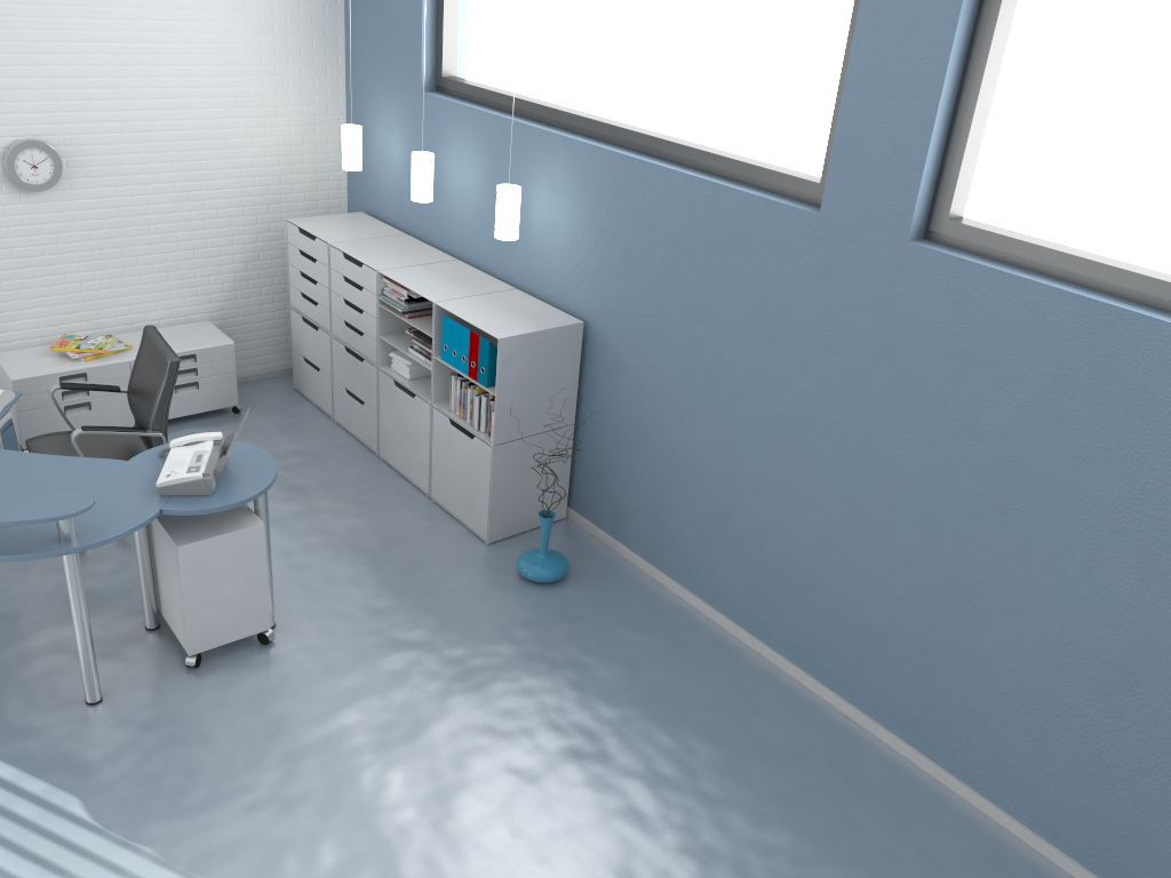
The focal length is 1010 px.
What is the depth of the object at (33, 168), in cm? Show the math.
Edge pixels: (4, 165), (62, 165)
Physical span ~ 31.3 cm
Apparent span = 62 - 4 = 58 px
Distance from the camera = focal length * physical span / apparent span = 1010 * 31.3 / 58 = 545.1 cm
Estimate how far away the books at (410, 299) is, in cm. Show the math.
Edge pixels: (379, 299), (432, 303)
Physical span ~ 28.8 cm
Apparent span = sqrt((432 - 379)**2 + (303 - 299)**2) = 53 px
Distance from the camera = focal length * physical span / apparent span = 1010 * 28.8 / 53 = 548.8 cm
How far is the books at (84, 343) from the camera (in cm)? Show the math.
Edge pixels: (52, 345), (127, 346)
Physical span ~ 43.2 cm
Apparent span = sqrt((127 - 52)**2 + (346 - 345)**2) = 75 px
Distance from the camera = focal length * physical span / apparent span = 1010 * 43.2 / 75 = 581.8 cm
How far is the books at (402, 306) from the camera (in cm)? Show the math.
Edge pixels: (380, 302), (432, 308)
Physical span ~ 28.9 cm
Apparent span = sqrt((432 - 380)**2 + (308 - 302)**2) = 52 px
Distance from the camera = focal length * physical span / apparent span = 1010 * 28.9 / 52 = 561.3 cm
